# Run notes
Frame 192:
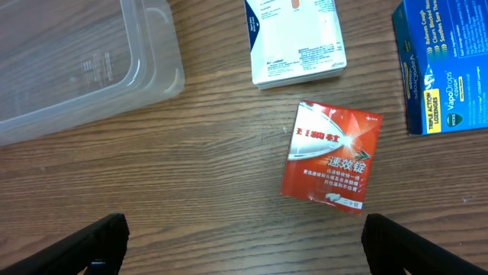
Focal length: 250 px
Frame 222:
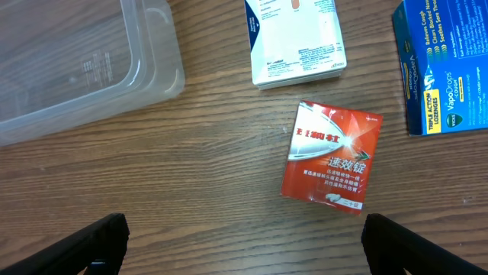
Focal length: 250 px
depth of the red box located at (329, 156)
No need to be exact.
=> 21 cm
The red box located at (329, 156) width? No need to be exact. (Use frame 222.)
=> 7 cm
